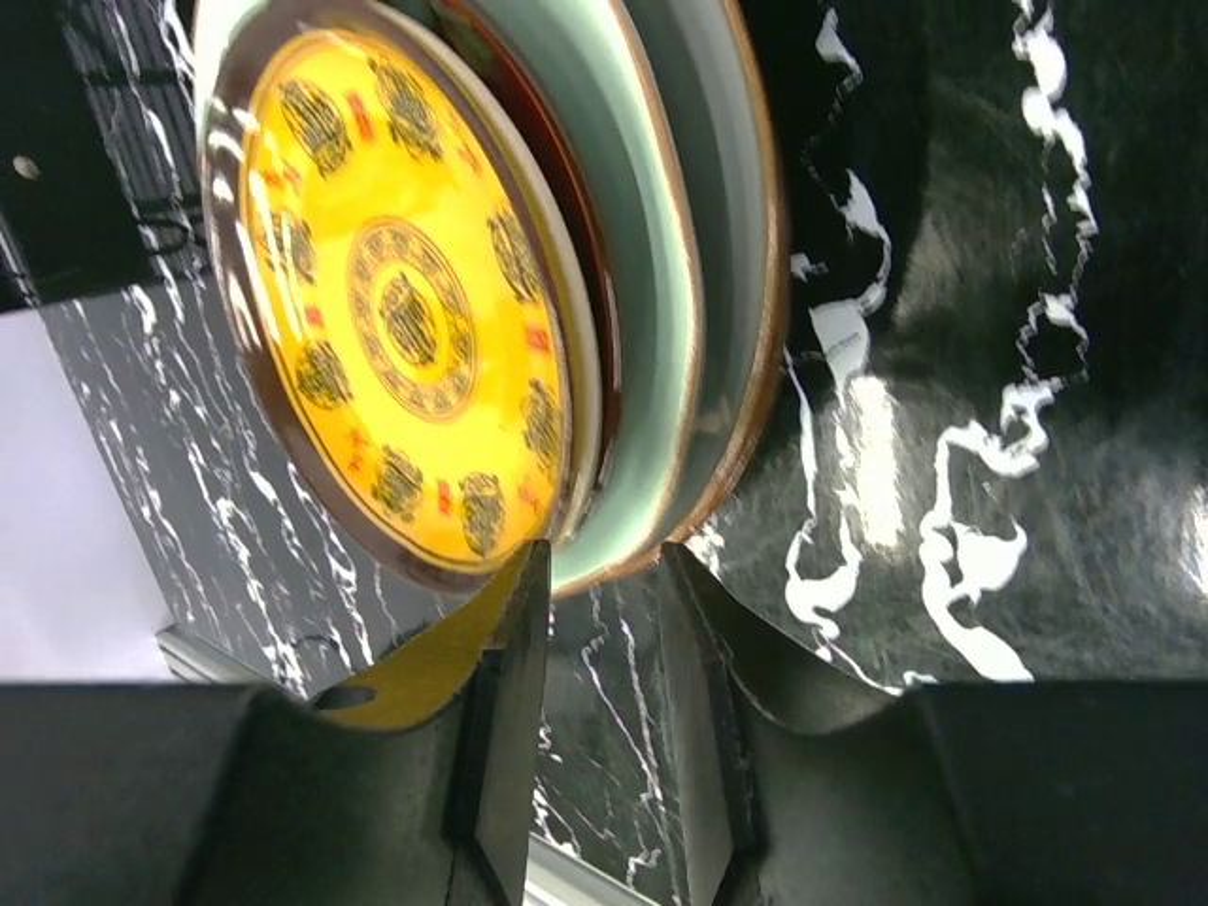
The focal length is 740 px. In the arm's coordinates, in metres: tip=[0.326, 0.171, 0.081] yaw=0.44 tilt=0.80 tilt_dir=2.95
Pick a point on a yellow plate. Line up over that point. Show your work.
Yellow plate: at (374, 234)
Where the gripper would land: (686, 503)
Error right in the image ~ -0.091 m
Error up in the image ~ 0.054 m
Image right, in the arm's axes = (cos(yaw), sin(yaw)) = (cos(0.44), sin(0.44)) = (0.905, 0.426)
Image up, in the arm's axes = (-sin(yaw), cos(yaw)) = (-0.426, 0.905)
Move = error right * image right + error up * image up = -0.091 * (0.905, 0.426) + 0.054 * (-0.426, 0.905) = (-0.105, 0.010) m
New position = tip + move = (0.326, 0.171) + (-0.105, 0.010) = (0.221, 0.181) m
Distance to move = sqrt((-0.105)**2 + 0.010**2) = 0.105 m
Already lined up (within 0.02 m)? 0.105 >= 0.02, so no
